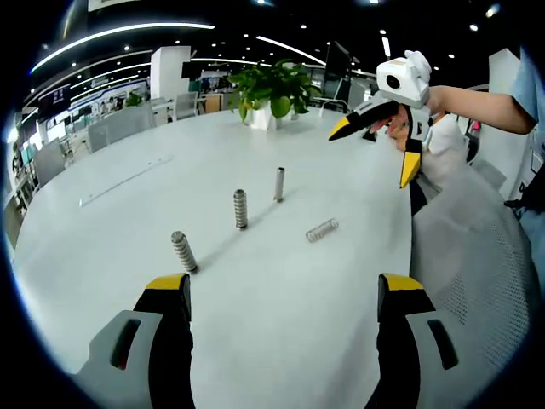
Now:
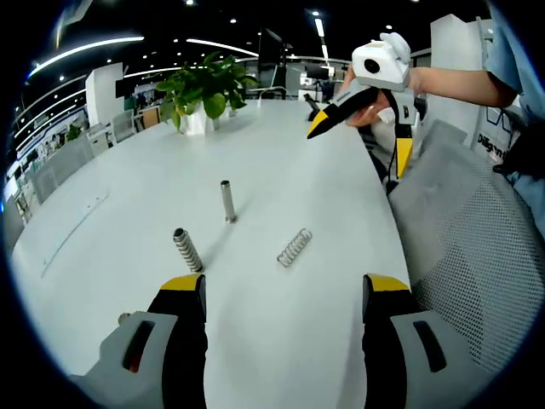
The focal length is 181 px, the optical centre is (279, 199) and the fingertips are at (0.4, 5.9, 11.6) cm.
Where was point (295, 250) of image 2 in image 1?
[322, 232]
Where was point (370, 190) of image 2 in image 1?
[398, 204]
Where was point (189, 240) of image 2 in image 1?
[244, 201]
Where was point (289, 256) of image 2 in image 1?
[316, 235]
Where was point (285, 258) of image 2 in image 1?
[313, 235]
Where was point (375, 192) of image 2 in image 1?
[401, 207]
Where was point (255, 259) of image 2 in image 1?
[289, 231]
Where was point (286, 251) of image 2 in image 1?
[314, 231]
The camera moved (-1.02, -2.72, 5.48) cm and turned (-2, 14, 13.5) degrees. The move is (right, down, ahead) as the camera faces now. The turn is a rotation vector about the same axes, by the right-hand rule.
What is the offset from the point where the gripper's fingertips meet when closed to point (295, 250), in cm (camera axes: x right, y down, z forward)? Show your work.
Same point in image 1: (322, 232)
Lens distortion: small
Corrected for the turn = (322, 232) rotated by (2, -14, -13.5) degrees = (283, 219)
Parallax in y = 219 - 250 = -31 px
Pixels from centre = 219 - 199 = 20 px
Depth = (focal length · move down - pixels from centre · move ahead) / parallax = (181 · (-2.72) - 20 · 5.48) / (-31) = (-492.32 - 109.6) / (-31) = -601.92 / (-31) = 19.4 cm
Right of the camera ≈ 1.8 cm
Down from the camera ≈ 5.6 cm
From the fingertips = (right, down, depth) - fingertips = (1.8, 5.6, 19.4) - (0.4, 5.9, 11.6) = (1.4, -0.3, 7.8) cm
Would the fingertips close on that exact spot? no
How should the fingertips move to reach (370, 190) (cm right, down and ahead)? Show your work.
Same point in image 1: (398, 204)
Lens distortion: too large to triangulate
Depth by eye ≈ 29.8 cm
Right of the camera ≈ 16.4 cm
Down from the camera ≈ -1.6 cm
From the fingertips = (right, down, depth) - fingertips = (16.4, -1.6, 29.8) - (0.4, 5.9, 11.6) = (16.0, -7.5, 18.2) cm
Would the fingertips close on that exact spot? no
